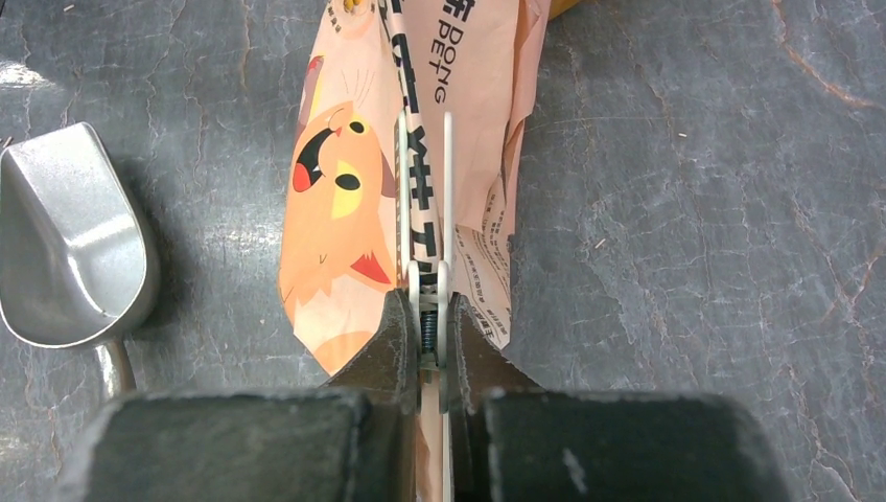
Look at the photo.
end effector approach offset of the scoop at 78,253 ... 4 inches.
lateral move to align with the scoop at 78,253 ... Left 9 inches.
